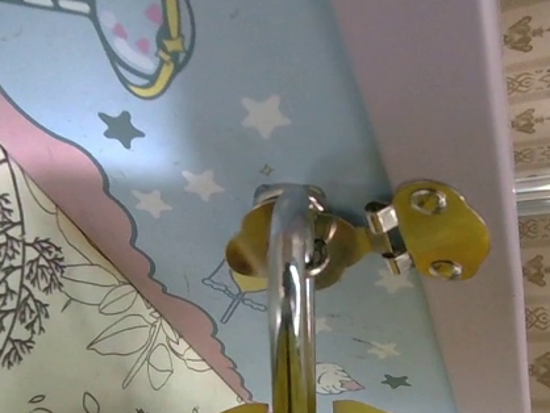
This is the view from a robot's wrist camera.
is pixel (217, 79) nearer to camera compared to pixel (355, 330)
yep

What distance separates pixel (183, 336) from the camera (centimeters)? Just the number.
12.1

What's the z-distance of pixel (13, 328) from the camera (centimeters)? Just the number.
8.2

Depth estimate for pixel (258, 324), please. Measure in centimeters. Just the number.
11.0

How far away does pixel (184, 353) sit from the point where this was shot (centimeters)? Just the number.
12.1

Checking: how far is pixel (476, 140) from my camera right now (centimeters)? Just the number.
6.1

